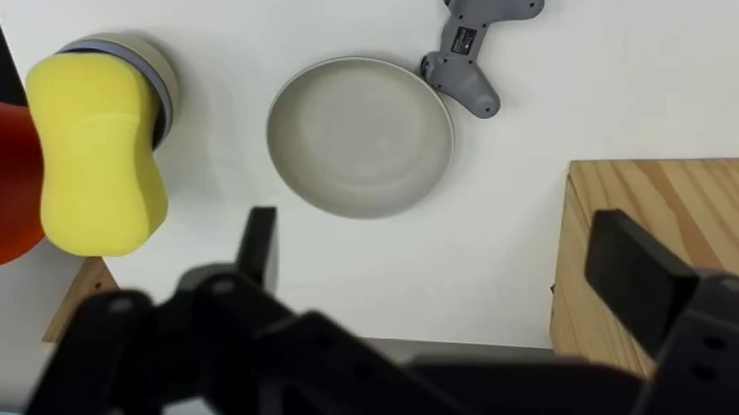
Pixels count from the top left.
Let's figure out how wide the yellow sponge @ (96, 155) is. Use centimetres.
11.6 centimetres

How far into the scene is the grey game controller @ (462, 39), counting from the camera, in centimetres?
62.9 centimetres

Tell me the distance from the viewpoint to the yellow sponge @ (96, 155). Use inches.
24.5 inches

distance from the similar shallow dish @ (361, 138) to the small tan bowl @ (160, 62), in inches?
10.2 inches

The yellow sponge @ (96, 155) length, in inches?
8.9 inches

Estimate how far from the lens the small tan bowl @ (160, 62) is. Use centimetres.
67.3 centimetres

